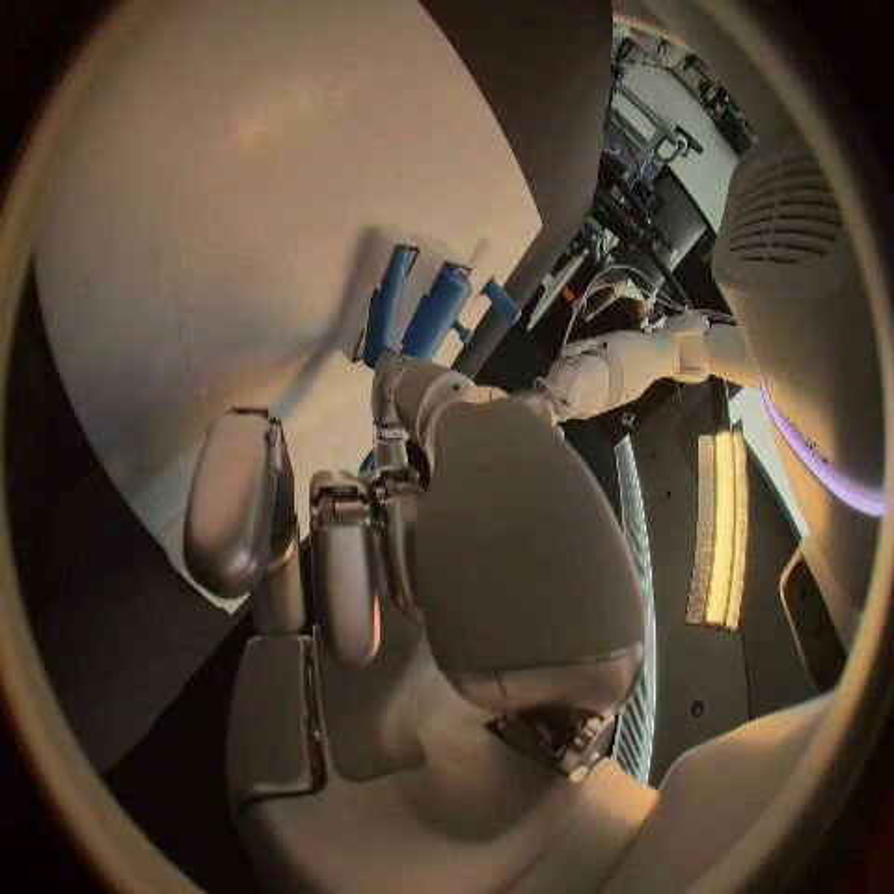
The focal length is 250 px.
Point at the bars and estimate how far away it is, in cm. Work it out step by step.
Pixel: (419, 308)
Endpoints: (420, 303), (457, 322)
Size in the image = sqrt((457 - 420)^2 + (322 - 303)^2) = 42 px
Real size ≈ 2.4 cm
Depth = focal length * real size / size in the image = 250 * 2.4 / 42 = 14.3 cm
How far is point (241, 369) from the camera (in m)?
0.08
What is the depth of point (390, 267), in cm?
9.8
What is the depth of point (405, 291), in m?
0.12
